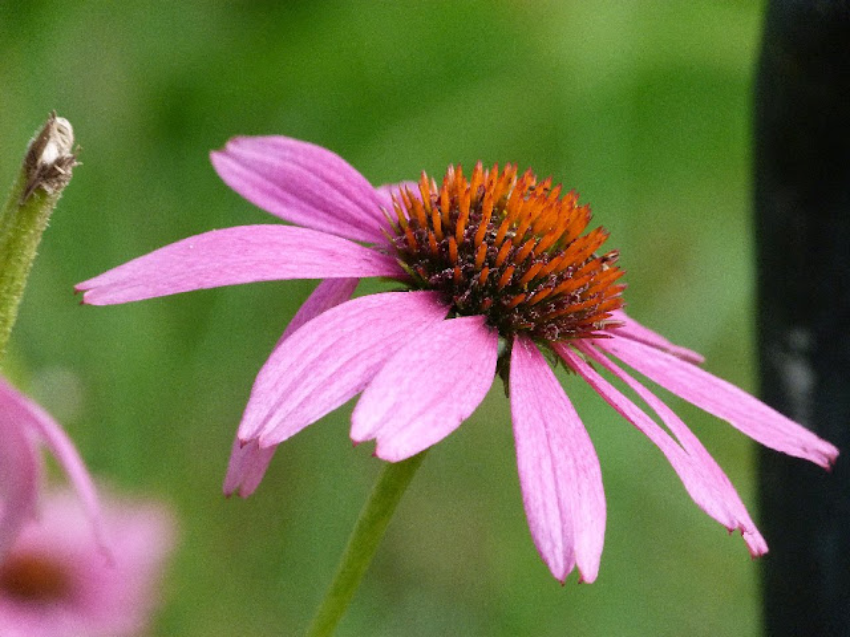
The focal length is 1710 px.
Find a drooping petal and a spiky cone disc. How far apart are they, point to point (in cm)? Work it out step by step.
Drooping petal: pixel (237, 263), depth ≈ 19.4 cm
Spiky cone disc: pixel (509, 252), depth ≈ 23.6 cm
Gap in the image plane ≈ 3.3 cm
Depth gap = 23.6 − 19.4 = 4.2 cm
Straight-line distance = √(gap in the image plane² + depth gap²) = √(3.3² + 4.2²) = 5.3 cm
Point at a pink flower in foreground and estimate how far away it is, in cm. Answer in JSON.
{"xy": [454, 333], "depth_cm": 20.0}
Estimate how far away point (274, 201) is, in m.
0.222
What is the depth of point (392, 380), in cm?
18.3
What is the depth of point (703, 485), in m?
0.193
